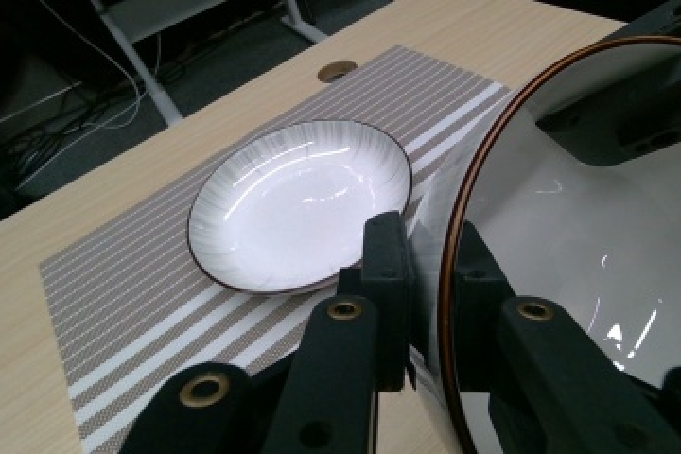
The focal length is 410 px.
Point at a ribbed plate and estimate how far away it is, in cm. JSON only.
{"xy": [301, 203], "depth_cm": 35.0}
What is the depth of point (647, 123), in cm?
8.8
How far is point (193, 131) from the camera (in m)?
0.472
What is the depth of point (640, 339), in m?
0.131
